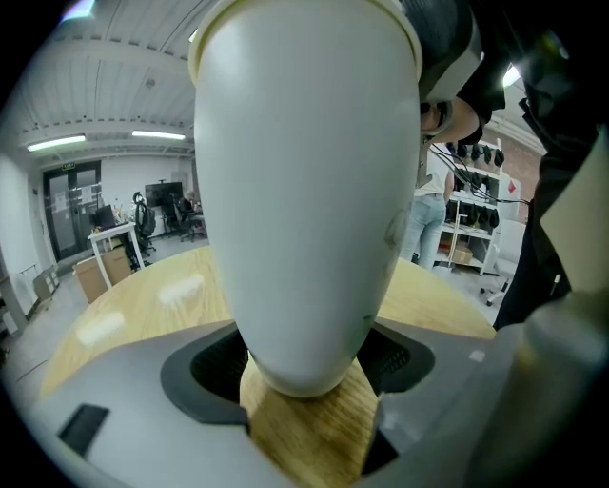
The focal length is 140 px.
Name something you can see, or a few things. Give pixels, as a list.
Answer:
- cream plastic bottle [304, 192]

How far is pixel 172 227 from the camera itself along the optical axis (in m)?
3.72
